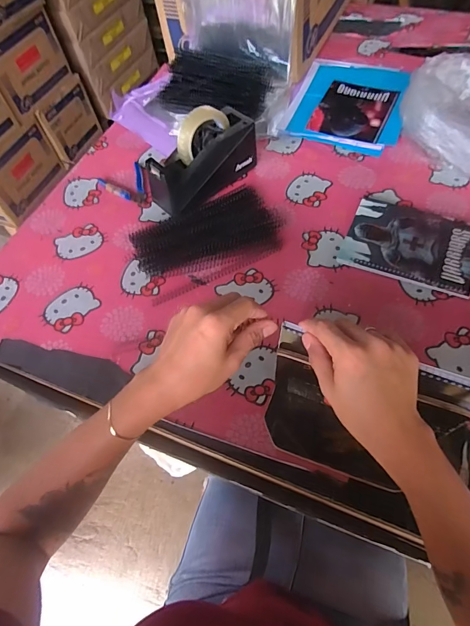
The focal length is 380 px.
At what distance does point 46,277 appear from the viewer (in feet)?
2.158

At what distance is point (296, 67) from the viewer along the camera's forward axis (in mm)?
875

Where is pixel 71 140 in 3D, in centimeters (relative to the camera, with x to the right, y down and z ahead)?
(-90.3, -95.2, 215.7)

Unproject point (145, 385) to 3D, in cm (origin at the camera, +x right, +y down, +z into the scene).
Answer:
(-8.3, 6.7, 34.9)

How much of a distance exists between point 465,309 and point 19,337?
0.679 m

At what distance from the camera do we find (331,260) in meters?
0.615

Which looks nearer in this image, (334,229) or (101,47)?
(334,229)

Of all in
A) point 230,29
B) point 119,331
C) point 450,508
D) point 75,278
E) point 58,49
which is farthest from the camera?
point 58,49

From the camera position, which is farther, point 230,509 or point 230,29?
point 230,29

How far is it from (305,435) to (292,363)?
9.2cm

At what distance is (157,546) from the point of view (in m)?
1.239

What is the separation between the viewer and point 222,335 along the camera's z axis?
34.1 centimetres

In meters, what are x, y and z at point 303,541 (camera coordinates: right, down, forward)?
(0.107, 0.355, 0.570)

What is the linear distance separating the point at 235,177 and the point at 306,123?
0.205m

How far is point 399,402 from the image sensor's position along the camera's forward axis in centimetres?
31.0

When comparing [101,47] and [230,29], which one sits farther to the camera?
[101,47]

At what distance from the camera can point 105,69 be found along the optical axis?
2309mm

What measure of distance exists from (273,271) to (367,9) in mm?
953

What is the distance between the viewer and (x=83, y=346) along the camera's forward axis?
1.875ft

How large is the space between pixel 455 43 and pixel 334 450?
1.057 m

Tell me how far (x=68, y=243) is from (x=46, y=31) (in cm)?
178.6

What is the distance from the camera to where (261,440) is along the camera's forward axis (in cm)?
47.4

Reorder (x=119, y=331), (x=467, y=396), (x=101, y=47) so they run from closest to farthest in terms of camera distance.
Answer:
(x=467, y=396) < (x=119, y=331) < (x=101, y=47)
